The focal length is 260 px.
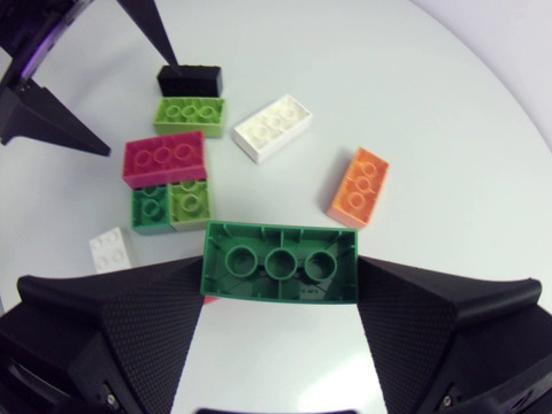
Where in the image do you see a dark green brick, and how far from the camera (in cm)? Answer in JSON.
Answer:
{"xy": [280, 263], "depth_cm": 10.9}

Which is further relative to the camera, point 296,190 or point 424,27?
point 424,27

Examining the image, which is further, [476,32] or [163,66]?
[476,32]

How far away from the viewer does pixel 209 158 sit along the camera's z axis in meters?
0.220

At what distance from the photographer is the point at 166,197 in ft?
0.601

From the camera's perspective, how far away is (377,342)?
0.086 m

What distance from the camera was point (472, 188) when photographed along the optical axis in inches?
9.30

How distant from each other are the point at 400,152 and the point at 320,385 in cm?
22.7

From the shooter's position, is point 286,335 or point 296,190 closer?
point 286,335

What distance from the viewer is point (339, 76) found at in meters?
0.270

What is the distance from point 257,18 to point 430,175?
0.308 metres

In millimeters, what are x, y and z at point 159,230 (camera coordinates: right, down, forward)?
(-89, 19, 186)

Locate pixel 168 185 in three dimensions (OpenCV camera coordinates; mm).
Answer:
(-80, -15, 183)

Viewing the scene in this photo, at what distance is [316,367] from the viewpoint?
0.559ft

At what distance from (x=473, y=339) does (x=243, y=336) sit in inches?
6.45

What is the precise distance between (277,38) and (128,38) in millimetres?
220

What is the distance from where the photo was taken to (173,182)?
184mm

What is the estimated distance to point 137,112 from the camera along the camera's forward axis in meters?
0.232
